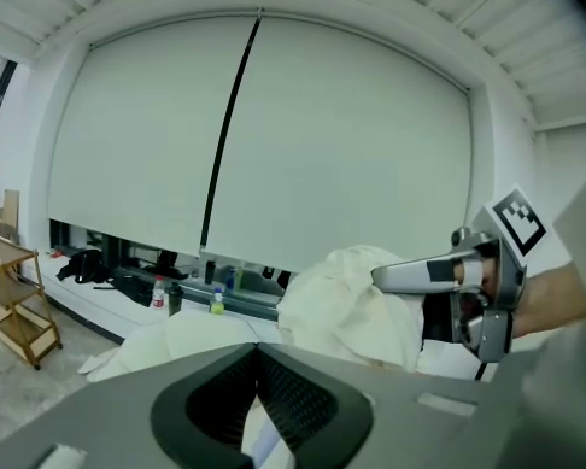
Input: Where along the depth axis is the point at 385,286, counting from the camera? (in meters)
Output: 0.167 m
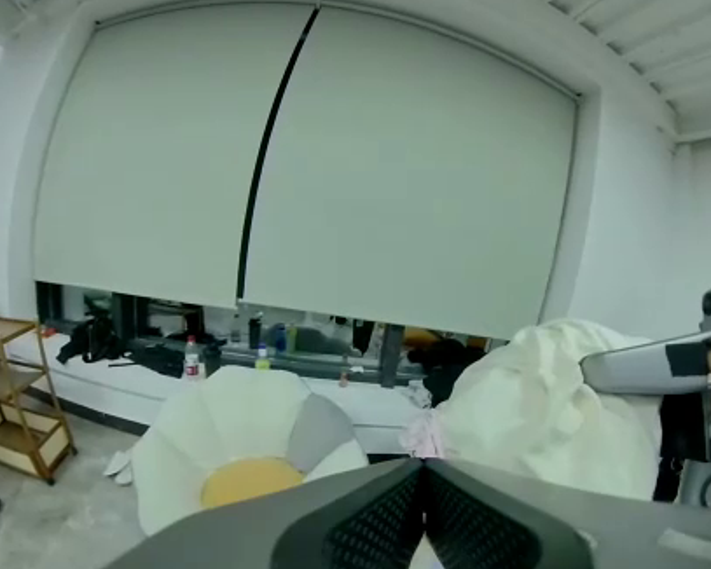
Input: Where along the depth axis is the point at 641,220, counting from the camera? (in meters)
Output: 1.144 m
